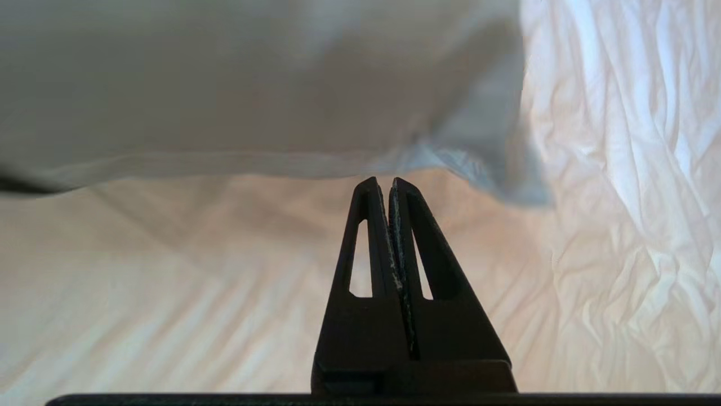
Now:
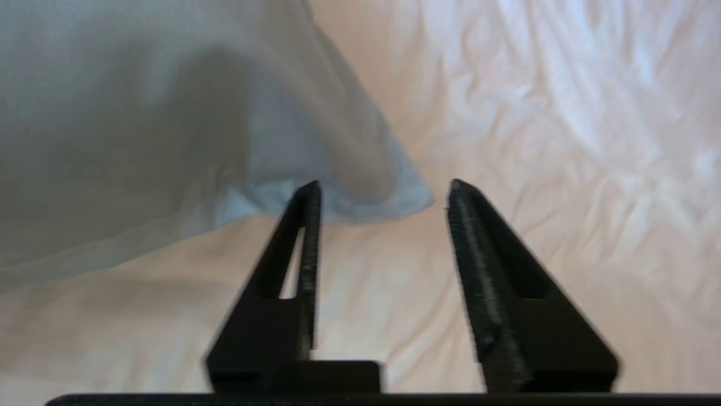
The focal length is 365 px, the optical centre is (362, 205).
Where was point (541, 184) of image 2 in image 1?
[588, 235]
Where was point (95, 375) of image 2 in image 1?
[227, 277]
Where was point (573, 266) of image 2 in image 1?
[600, 317]
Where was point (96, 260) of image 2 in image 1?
[251, 180]
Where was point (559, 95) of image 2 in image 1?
[615, 163]
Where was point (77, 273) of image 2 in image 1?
[235, 186]
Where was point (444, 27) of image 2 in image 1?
[541, 78]
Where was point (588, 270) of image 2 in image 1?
[611, 325]
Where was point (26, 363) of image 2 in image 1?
[183, 247]
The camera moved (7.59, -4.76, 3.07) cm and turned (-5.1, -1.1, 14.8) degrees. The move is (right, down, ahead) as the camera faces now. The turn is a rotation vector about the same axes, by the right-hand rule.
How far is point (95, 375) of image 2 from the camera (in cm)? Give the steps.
In image 1: (227, 277)
Lens distortion: small
Without the rotation = (227, 277) rotated by (5.1, 1.1, -14.8) degrees = (255, 274)
Shift in x = 255 - 95 = 160 px
Pixels from centre = 255 - 362 = -107 px
Depth = (focal length × move right - pixels from centre × move ahead) / shift = (365 × 7.59 - (-107) × 3.07) / 160 = (2770.35 - (-328.49)) / 160 = 3098.84 / 160 = 19.4 cm
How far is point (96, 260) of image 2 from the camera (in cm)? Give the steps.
In image 1: (251, 180)
Lens distortion: small
Without the rotation = (251, 180) rotated by (5.1, 1.1, -14.8) degrees = (251, 176)
Shift in x = 251 - 96 = 155 px
Pixels from centre = 251 - 362 = -111 px
Depth = (focal length × move right - pixels from centre × move ahead) / shift = (365 × 7.59 - (-111) × 3.07) / 155 = (2770.35 - (-340.77)) / 155 = 3111.12 / 155 = 20.1 cm
